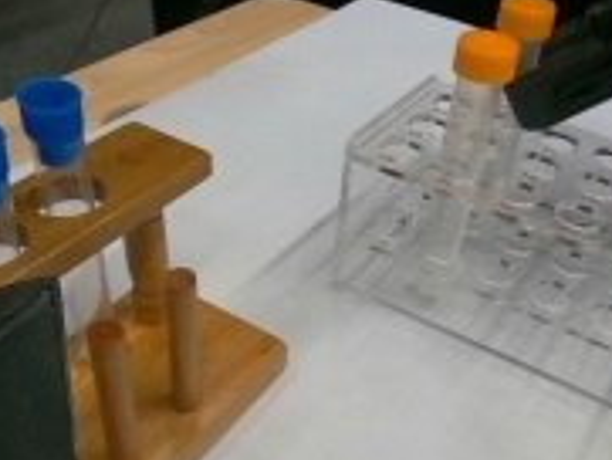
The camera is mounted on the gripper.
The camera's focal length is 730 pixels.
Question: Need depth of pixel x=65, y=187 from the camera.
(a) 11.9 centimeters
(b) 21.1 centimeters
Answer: (b) 21.1 centimeters

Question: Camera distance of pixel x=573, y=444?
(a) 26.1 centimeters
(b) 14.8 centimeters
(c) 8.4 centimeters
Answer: (a) 26.1 centimeters

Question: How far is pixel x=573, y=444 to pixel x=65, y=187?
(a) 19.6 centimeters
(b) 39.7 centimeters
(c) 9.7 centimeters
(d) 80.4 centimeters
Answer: (a) 19.6 centimeters

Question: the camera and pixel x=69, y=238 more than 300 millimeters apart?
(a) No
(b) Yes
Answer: (a) No

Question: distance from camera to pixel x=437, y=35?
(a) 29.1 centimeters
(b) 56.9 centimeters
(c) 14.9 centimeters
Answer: (b) 56.9 centimeters

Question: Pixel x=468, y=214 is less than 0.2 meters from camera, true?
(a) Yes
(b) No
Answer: (b) No

